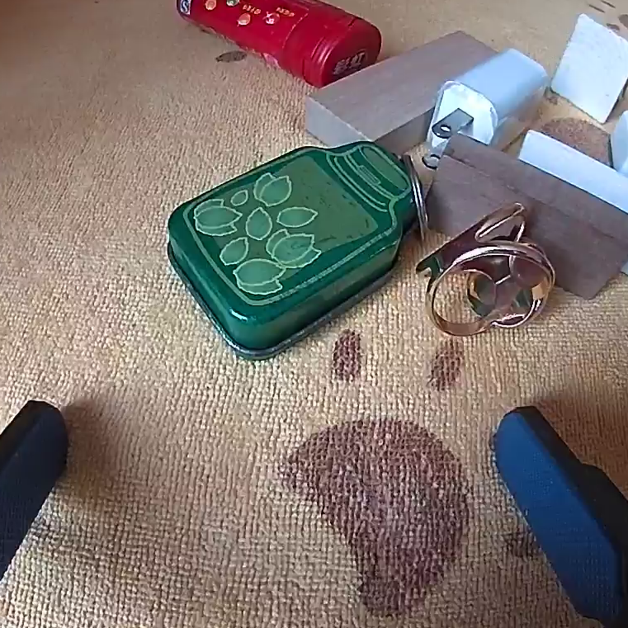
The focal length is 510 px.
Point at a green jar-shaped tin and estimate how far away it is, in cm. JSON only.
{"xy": [285, 245], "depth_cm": 11.7}
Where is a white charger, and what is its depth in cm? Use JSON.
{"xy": [492, 100], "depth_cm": 13.7}
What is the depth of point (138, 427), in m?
0.11
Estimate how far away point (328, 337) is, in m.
0.12
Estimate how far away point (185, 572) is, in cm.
9.0
